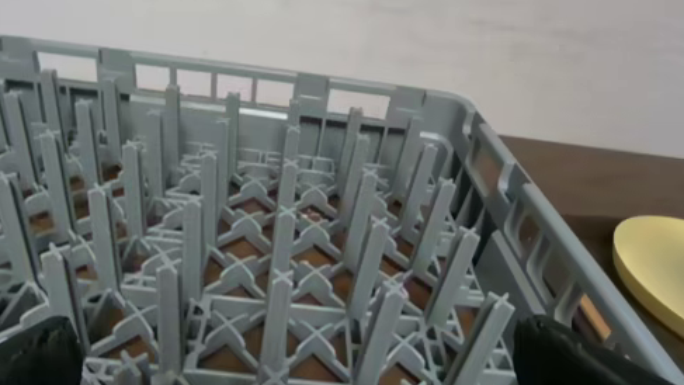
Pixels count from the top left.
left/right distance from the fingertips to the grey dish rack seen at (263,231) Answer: left: 24 millimetres
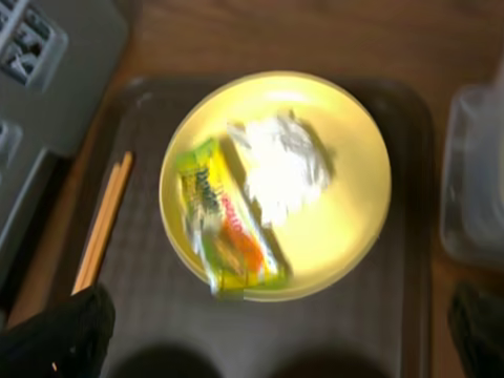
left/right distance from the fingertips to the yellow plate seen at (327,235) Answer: right: 41 millimetres
